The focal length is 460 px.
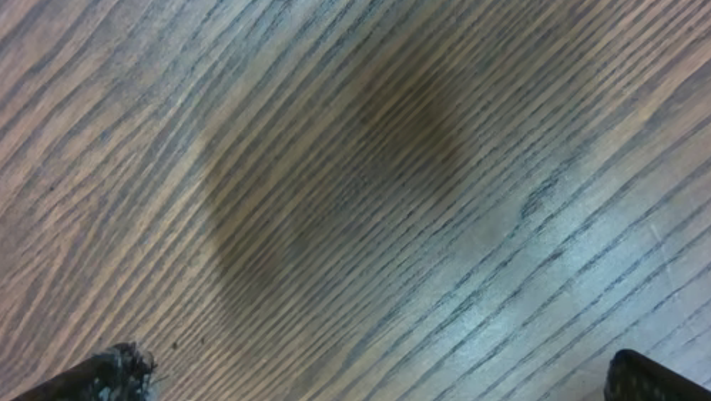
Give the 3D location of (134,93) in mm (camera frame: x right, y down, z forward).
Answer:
(-64, -31, 137)

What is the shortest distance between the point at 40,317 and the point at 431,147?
14.7 cm

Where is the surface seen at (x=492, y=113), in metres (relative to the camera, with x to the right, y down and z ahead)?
(0.040, -0.025, 0.133)

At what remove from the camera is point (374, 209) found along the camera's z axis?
5.74 inches

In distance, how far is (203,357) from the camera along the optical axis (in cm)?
17.0

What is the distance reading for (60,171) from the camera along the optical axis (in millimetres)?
147

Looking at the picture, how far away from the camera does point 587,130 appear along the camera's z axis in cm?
13.3

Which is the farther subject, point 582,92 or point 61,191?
point 61,191

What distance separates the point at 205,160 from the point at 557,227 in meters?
0.112

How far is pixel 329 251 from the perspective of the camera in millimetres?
152

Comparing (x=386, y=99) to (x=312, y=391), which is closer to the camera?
(x=386, y=99)

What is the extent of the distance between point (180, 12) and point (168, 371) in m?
0.124

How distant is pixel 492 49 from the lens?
0.127 metres

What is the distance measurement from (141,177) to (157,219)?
0.014 meters

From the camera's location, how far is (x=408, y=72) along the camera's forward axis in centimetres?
13.0

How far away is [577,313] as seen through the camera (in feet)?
0.508

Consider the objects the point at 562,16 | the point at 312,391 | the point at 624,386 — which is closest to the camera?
the point at 624,386

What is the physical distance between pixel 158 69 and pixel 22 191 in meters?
0.062

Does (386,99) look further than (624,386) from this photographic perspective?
Yes

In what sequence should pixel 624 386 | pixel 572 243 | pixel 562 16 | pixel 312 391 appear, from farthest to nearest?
pixel 312 391
pixel 572 243
pixel 562 16
pixel 624 386

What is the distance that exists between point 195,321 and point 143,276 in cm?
2.4

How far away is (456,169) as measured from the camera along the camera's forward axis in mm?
139

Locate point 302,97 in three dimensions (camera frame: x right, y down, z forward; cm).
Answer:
(-1.5, -3.0, 13.5)
